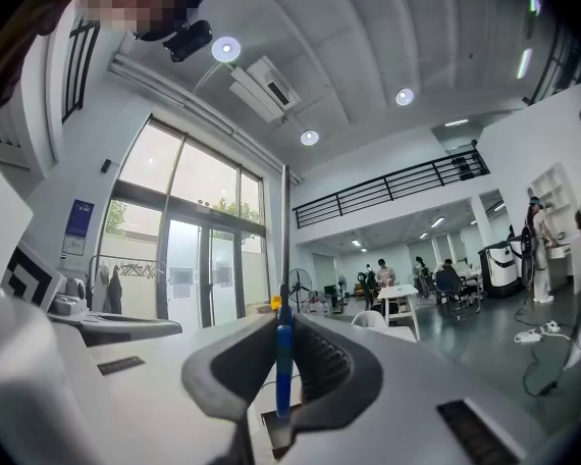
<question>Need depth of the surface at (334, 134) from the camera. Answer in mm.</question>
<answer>4865 millimeters</answer>
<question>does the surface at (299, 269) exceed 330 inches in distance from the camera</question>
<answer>no</answer>
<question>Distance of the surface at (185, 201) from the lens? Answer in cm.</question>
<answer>253.5 centimeters</answer>
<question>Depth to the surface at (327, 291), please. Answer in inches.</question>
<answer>221.0 inches</answer>
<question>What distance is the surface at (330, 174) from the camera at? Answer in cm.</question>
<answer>485.0 centimeters</answer>
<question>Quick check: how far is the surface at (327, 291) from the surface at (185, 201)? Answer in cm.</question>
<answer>542.2 centimeters</answer>
